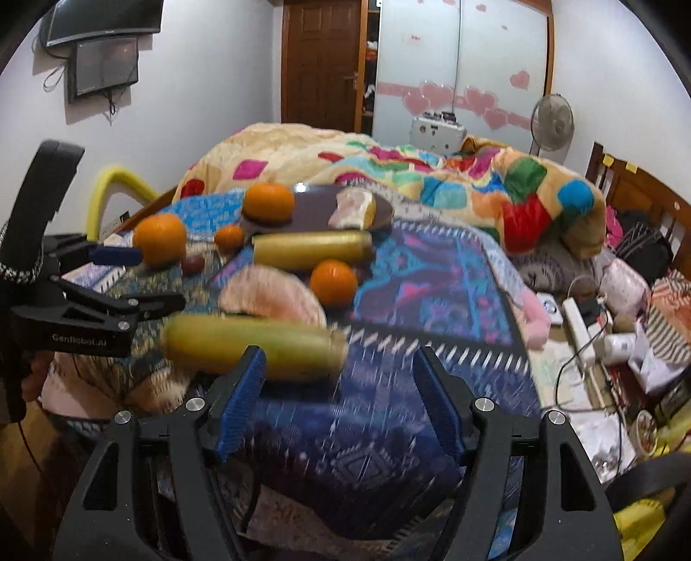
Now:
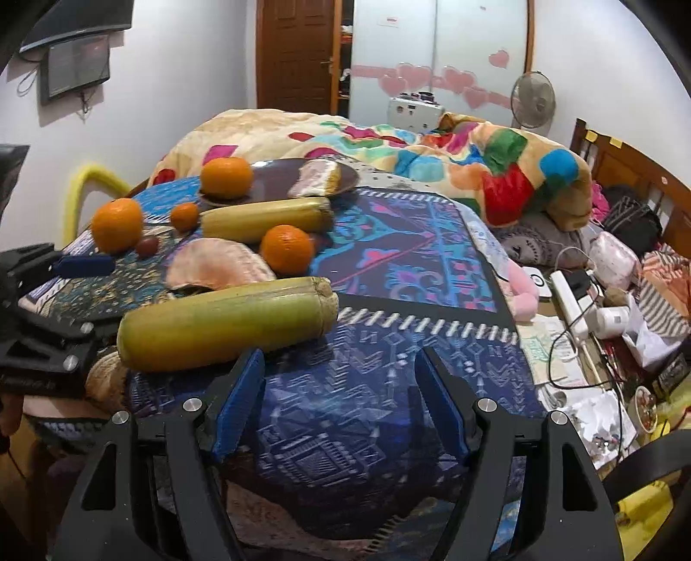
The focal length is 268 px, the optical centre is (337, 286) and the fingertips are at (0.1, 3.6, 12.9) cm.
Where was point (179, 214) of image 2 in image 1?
[224, 236]
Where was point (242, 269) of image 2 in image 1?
[295, 301]
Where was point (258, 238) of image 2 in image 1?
[306, 270]
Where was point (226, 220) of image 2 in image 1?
[276, 250]
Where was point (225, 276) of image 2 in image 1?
[279, 307]
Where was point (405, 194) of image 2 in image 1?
[434, 228]
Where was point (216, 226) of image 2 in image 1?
[266, 255]
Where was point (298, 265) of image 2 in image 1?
[344, 299]
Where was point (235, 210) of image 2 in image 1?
[282, 239]
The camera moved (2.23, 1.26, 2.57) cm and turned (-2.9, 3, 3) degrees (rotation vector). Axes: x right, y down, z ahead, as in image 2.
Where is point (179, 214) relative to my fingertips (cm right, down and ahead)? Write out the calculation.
Match in image 1: (224, 236)
Lens distortion: too large to triangulate
Depth ~ 22.5 cm
Right of the camera ~ -15.7 cm
Down from the camera ~ -7.1 cm
From the fingertips = (right, down, depth) - fingertips = (-15.7, -7.1, 22.5) - (0.1, 3.6, 12.9) = (-15.8, -10.7, 9.6) cm
Between the fingers? no
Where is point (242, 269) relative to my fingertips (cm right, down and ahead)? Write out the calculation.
Match in image 1: (295, 301)
Lens distortion: too large to triangulate
Depth ~ 16.2 cm
Right of the camera ~ -6.1 cm
Down from the camera ~ -1.1 cm
From the fingertips = (right, down, depth) - fingertips = (-6.1, -1.1, 16.2) - (0.1, 3.6, 12.9) = (-6.2, -4.7, 3.3) cm
Between the fingers? no
